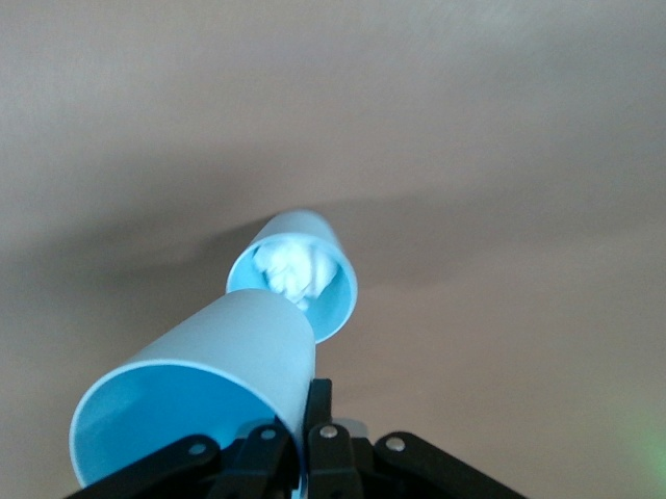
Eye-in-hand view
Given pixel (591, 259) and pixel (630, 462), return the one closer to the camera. pixel (591, 259)
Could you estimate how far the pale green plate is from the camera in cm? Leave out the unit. Not in this picture
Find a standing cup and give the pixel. (297, 274)
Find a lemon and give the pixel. Can't see any lemon
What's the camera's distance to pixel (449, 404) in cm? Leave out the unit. 38.6
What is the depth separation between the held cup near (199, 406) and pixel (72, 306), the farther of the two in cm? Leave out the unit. 15.1
